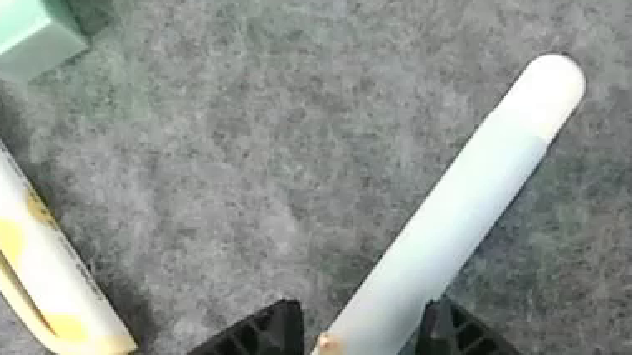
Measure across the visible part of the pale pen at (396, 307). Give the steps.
Actual size ~ 1.2 cm
Opposite edges: (362, 282), (417, 323)
Size in pixels = sqrt((417 - 362)**2 + (323 - 282)**2) = 69 px
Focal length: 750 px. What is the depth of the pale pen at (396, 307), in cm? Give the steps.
Distance = focal length * actual size / size in pixels = 750 * 1.2 / 69 = 13.0 cm
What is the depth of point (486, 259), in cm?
14.1
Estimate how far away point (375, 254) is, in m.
0.14
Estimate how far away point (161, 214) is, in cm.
14.7
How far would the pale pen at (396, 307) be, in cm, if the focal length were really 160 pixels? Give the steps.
Distance = focal length * actual size / size in pixels = 160 * 1.2 / 69 = 2.8 cm
